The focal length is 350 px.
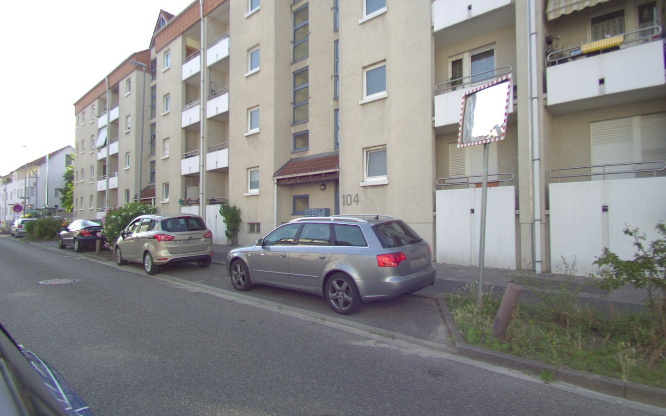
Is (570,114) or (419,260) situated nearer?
(419,260)

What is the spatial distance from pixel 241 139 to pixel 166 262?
29.1ft

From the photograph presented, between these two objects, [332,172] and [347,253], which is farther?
[332,172]

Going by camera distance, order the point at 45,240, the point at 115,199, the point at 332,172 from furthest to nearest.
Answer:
the point at 115,199 → the point at 45,240 → the point at 332,172

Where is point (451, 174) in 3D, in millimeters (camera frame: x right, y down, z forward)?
(3949, -1017, 11074)

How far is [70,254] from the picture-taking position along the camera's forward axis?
15.5 metres

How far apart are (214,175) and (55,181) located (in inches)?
2144

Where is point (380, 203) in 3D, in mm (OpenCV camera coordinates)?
(1716, -106, 11255)

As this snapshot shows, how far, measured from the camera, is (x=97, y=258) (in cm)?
1306

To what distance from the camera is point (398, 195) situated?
425 inches

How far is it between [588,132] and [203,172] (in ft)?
54.4

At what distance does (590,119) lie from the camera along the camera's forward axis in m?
8.64

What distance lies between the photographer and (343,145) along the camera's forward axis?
40.4 feet

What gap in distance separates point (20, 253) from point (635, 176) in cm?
2274

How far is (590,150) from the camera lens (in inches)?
341

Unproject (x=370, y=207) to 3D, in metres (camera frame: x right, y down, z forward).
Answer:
(1.43, 0.03, 11.50)

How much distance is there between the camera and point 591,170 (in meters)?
8.62

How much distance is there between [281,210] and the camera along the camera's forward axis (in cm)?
1507

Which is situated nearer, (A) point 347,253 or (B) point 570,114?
(A) point 347,253

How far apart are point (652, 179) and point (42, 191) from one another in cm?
7191

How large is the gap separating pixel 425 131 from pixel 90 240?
14.2 metres

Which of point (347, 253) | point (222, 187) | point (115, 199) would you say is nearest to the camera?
point (347, 253)

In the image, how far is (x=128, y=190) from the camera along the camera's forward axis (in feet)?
85.4
